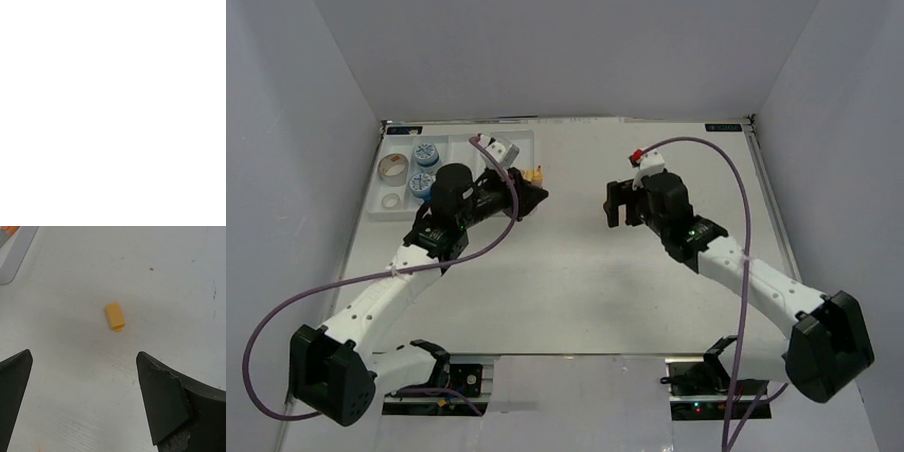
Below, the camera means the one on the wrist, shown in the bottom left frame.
<question>I need to line up with the white tray at (3,277). How far sideways?</question>
<answer>Just about 14.9cm left.</answer>
<question>tcp to the small orange cap at (114,316) along the approach axis, how far</question>
<answer>Approximately 13.6cm.</answer>
<question>am i left of the small orange cap at (114,316)</question>
<answer>Yes</answer>
<question>what depth is the white tray at (3,277) at</question>
<answer>Roughly 34.3cm.</answer>
